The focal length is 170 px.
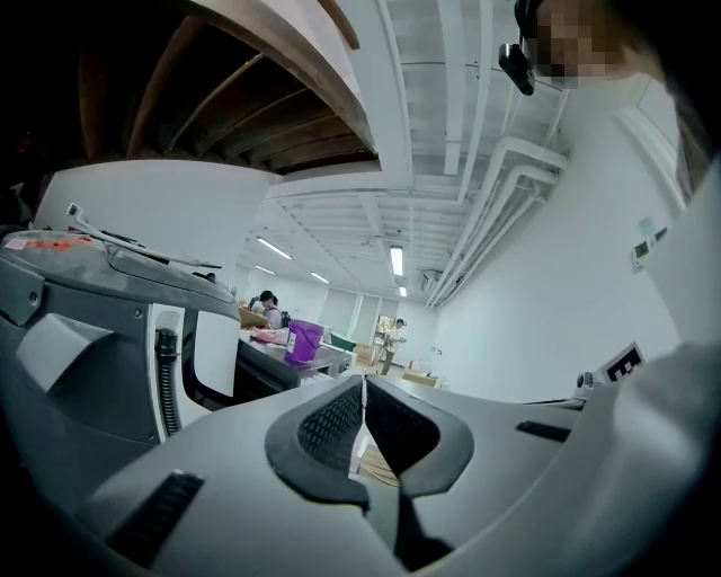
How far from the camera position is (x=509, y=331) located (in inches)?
49.64

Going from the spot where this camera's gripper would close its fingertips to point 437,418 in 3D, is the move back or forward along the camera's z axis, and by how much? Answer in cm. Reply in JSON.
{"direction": "back", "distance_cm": 5.5}

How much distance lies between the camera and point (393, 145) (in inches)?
40.65

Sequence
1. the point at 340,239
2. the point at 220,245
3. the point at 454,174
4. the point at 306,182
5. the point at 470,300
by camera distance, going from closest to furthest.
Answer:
the point at 454,174 < the point at 220,245 < the point at 306,182 < the point at 470,300 < the point at 340,239

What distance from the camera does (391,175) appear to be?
1327mm

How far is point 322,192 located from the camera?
5.841 ft

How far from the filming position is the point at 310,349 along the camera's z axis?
0.713 m

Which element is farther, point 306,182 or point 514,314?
point 306,182

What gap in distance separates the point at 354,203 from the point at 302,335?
2.081 meters

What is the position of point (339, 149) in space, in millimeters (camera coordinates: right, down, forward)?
(-169, -1220, 1197)

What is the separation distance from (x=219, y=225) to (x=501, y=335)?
3.027m

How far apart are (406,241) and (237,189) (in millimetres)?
2247

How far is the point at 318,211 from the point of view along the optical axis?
8.495 ft

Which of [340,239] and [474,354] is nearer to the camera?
[474,354]

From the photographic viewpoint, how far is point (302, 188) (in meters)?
1.781

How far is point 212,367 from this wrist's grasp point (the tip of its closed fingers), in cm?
47.7

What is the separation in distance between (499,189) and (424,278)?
114.79 inches

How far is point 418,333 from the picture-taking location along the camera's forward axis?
4.772 meters

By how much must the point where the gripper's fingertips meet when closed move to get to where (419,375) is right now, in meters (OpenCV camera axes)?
(1.103, 1.504, 2.741)

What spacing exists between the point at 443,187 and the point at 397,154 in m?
0.702

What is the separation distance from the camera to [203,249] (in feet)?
4.117

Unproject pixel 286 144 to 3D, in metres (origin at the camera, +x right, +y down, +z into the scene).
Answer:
(-0.586, -1.187, 1.054)

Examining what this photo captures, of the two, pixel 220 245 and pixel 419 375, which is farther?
pixel 419 375

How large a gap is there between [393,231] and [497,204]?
67.32 inches

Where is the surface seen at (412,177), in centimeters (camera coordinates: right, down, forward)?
(47.2, -101.0, 129.8)

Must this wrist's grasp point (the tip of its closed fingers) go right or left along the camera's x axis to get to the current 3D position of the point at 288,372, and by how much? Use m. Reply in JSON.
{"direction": "left", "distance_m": 0.272}

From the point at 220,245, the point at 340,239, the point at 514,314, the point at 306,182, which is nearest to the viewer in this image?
the point at 514,314
